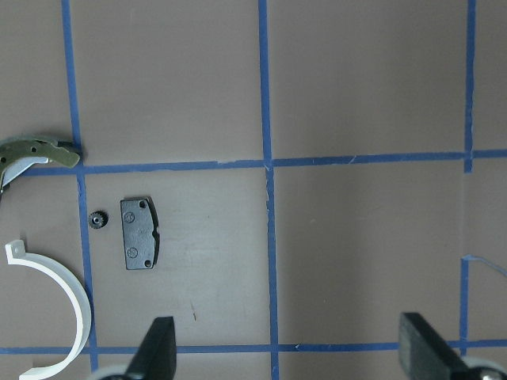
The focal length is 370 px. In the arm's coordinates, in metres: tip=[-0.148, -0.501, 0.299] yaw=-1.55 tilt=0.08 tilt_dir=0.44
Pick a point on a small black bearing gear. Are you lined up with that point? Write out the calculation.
Small black bearing gear: at (97, 219)
Where the gripper would land: (275, 226)
Gap right in the picture: about -0.225 m
Gap up in the picture: about 0.014 m
Picture right, in the arm's axes = (cos(yaw), sin(yaw)) = (cos(-1.55), sin(-1.55)) = (0.021, -1.000)
Picture up, in the arm's axes = (-sin(yaw), cos(yaw)) = (1.000, 0.021)
Move = gap right * picture right + gap up * picture up = -0.225 * (0.021, -1.000) + 0.014 * (1.000, 0.021) = (0.009, 0.225) m
Goal = tip + move = (-0.148, -0.501) + (0.009, 0.225) = (-0.139, -0.276) m
Length of the move = sqrt(0.009^2 + 0.225^2) = 0.225 m
Lined up (within 0.02 m)? 0.225 >= 0.02, so no
